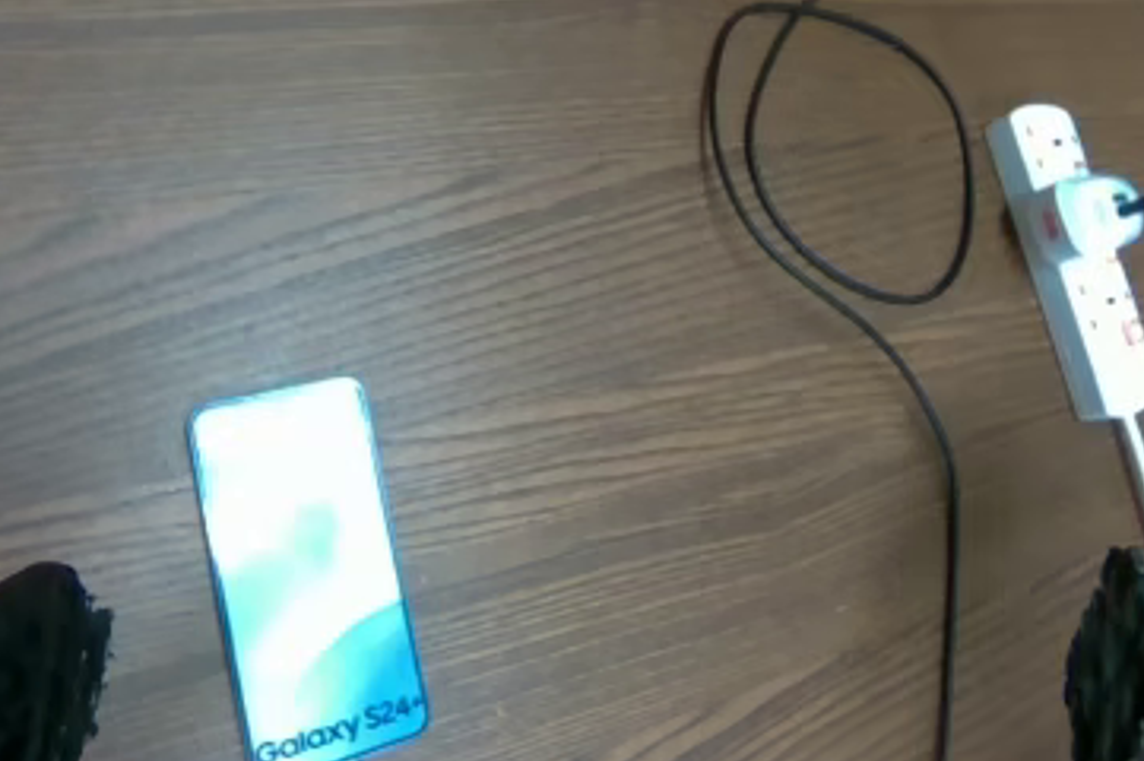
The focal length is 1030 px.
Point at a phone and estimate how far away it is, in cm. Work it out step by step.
Position in the image: (305, 578)
Opposite edges: (218, 599), (395, 564)
Span in the image = sqrt((395 - 218)**2 + (599 - 564)**2) = 180 px
Real span ~ 7.4 cm
Distance = focal length * real span / span in the image = 1030 * 7.4 / 180 = 42.3 cm
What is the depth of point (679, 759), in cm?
49.8
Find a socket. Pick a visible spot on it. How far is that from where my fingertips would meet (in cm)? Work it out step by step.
Where the fingertips would meet: at (591, 623), depth ~ 9.5 cm
Socket: at (1101, 347), depth ~ 65.2 cm
Forward = object depth - fingertip depth = 65.2 - 9.5 = 55.7 cm
Right of the fingertips ~ 31.8 cm
Down from the fingertips ~ 2.2 cm
Total distance = sqrt(forward**2 + right**2 + down**2) = sqrt(55.7**2 + 31.8**2 + 2.2**2) = 64.2 cm
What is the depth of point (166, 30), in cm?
48.1
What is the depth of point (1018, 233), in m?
0.679
